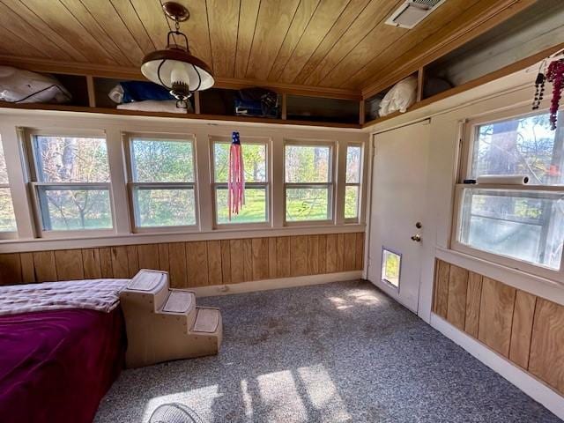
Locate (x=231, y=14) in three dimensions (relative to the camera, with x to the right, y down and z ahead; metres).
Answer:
(-0.32, -1.26, 1.51)

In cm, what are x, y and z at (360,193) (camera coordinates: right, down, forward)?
(109, -25, 327)

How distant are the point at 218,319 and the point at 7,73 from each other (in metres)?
2.75

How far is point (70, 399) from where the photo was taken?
117 centimetres

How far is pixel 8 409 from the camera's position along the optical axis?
865mm

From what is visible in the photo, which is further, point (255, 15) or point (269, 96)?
point (269, 96)

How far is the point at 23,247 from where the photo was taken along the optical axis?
7.93 ft

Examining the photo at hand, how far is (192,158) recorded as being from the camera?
2.72 metres

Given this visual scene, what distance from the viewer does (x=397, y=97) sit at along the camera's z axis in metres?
2.27

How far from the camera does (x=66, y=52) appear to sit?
201 centimetres

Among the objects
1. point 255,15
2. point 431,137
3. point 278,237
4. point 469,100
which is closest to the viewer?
point 255,15

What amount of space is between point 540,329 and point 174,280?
319cm

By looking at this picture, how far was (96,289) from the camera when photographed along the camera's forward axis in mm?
1767

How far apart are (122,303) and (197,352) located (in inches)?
27.2

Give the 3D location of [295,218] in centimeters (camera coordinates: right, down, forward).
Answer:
(18, 10, 315)

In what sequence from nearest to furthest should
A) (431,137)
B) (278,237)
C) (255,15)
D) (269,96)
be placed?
1. (255,15)
2. (431,137)
3. (269,96)
4. (278,237)

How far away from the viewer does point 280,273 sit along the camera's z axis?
314cm

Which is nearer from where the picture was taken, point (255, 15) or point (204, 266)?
point (255, 15)

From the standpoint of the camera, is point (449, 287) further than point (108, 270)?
No

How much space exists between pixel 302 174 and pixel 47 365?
269 centimetres

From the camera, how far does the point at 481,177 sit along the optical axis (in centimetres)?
182

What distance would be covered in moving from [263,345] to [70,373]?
129cm

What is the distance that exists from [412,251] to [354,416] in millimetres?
1667
